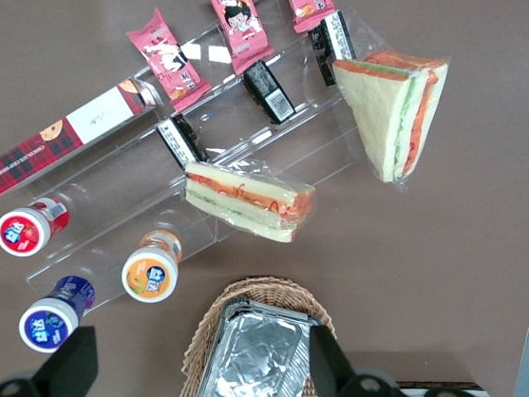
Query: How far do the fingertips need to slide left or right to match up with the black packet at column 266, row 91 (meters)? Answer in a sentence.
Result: Taken left-right from the claw, the black packet at column 266, row 91 is located 0.050 m right.
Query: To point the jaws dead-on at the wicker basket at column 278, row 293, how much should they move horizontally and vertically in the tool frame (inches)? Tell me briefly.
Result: You'd move 3.4 in right and 5.6 in down.
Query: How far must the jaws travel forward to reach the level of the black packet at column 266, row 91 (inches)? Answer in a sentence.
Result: Looking down the gripper's axis, the fingertips are behind the black packet at column 266, row 91 by 11.0 in.
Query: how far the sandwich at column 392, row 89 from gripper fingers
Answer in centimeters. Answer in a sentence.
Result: The straight-line distance between the gripper tips and the sandwich at column 392, row 89 is 27.1 cm.
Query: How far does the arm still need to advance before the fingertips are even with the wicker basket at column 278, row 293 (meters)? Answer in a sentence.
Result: To be level with the wicker basket at column 278, row 293, the gripper must still advance 0.412 m.
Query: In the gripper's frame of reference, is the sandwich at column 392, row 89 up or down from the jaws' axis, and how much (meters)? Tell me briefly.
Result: Go 0.131 m up.
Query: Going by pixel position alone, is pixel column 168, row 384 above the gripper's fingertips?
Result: No.
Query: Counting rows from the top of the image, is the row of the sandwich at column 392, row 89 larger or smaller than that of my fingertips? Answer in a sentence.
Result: The row number is smaller for the sandwich at column 392, row 89.
